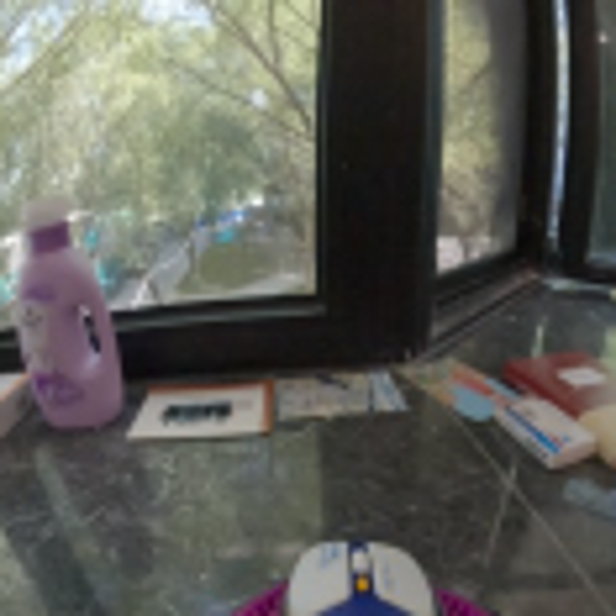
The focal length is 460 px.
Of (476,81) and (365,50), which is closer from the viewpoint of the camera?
(365,50)

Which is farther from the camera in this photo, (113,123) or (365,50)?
(113,123)

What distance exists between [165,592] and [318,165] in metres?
0.475

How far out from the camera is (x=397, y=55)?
47.5cm

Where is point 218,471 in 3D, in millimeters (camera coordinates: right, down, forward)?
(-88, 151, 413)

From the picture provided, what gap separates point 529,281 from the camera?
3.241ft

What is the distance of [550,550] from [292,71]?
1.952 feet

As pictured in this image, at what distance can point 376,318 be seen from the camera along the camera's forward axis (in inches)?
23.35

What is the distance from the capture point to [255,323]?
58.0cm

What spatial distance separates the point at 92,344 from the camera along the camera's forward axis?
504 mm

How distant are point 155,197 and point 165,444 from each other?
320 mm

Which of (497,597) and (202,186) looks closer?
(497,597)

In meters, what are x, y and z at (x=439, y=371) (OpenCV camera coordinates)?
(0.177, 0.082, 0.601)

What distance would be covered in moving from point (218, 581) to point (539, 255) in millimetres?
1111

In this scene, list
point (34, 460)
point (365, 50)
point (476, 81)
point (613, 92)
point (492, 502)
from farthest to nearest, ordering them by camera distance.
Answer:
point (613, 92) > point (476, 81) > point (365, 50) > point (34, 460) > point (492, 502)

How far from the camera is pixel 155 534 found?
1.095ft

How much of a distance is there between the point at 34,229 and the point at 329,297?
36.4 cm

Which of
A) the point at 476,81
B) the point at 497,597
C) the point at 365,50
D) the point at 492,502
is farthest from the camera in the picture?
the point at 476,81

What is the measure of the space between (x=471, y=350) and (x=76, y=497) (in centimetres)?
56.7

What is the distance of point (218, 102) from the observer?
0.546 meters

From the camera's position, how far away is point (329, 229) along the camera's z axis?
546 millimetres

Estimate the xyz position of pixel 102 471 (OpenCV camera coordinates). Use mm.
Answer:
(-215, 153, 418)

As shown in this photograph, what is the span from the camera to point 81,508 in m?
0.364
